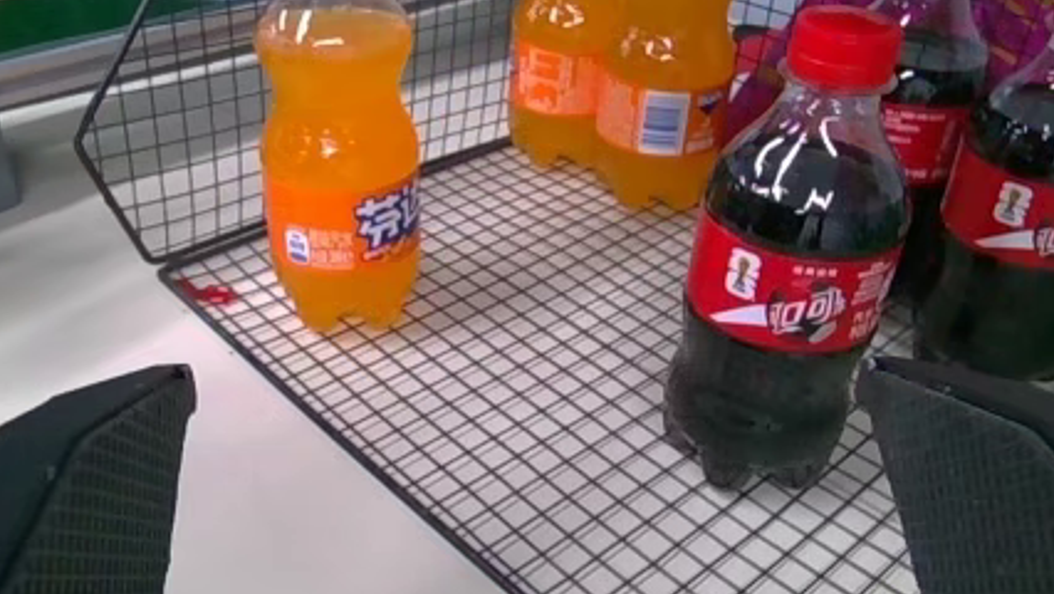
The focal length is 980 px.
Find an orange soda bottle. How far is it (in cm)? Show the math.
Location: (674, 58)
Endpoints: (625, 23), (732, 40)
Size in the image = √((732 − 625)² + (40 − 23)²) = 108 px
Real size ≈ 5.1 cm
Distance from the camera = focal length × real size / size in the image = 980 × 5.1 / 108 = 46.3 cm
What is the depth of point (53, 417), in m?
0.081
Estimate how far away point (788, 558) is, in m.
0.317
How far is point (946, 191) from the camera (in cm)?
36.1
